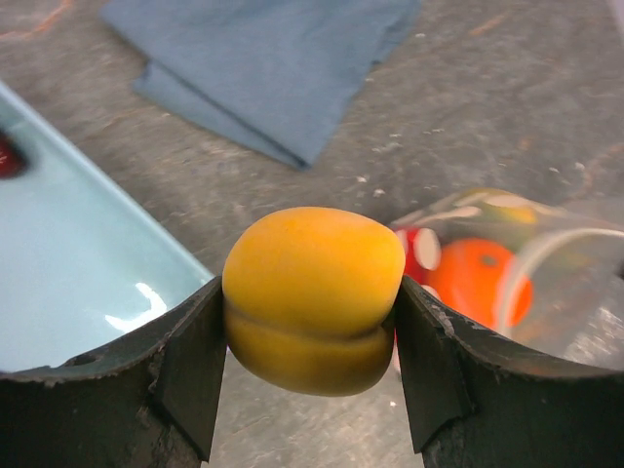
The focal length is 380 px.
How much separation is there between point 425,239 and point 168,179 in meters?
0.26

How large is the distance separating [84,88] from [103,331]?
239 mm

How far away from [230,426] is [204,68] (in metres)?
0.35

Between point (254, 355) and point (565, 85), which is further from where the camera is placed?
point (565, 85)

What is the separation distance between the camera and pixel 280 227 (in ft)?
0.41

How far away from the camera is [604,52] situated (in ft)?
1.90

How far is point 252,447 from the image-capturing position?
0.36m

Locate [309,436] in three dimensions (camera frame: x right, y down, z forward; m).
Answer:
(-0.008, 0.202, 0.376)

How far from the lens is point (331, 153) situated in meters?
0.43

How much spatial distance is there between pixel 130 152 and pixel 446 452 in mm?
383

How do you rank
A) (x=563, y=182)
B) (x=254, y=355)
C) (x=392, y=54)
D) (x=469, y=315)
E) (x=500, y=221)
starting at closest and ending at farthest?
(x=254, y=355), (x=469, y=315), (x=500, y=221), (x=392, y=54), (x=563, y=182)

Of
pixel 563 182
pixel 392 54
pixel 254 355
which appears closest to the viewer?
pixel 254 355

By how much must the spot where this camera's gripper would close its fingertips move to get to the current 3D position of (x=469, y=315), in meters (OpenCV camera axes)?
(0.111, 0.040, 0.123)

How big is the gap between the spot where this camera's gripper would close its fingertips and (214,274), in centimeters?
25.1

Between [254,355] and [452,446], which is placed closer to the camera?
[452,446]

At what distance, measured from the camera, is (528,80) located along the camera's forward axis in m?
0.53

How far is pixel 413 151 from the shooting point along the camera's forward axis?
461mm

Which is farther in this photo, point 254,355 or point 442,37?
point 442,37

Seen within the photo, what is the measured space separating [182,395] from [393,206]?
0.38 meters

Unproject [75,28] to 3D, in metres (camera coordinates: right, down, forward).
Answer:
(-0.245, -0.207, 0.381)

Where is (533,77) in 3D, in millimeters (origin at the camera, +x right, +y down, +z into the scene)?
(306, -221, 534)

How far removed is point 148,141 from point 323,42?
0.729ft

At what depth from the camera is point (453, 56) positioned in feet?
1.65

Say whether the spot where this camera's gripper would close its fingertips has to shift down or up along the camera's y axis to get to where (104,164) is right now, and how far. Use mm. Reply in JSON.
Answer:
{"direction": "up", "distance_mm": 86}

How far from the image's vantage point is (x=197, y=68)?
38.6 centimetres

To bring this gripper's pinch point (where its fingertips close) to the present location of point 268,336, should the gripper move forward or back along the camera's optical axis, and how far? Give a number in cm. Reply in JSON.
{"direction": "back", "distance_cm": 3.4}

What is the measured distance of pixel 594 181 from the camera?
20.93 inches
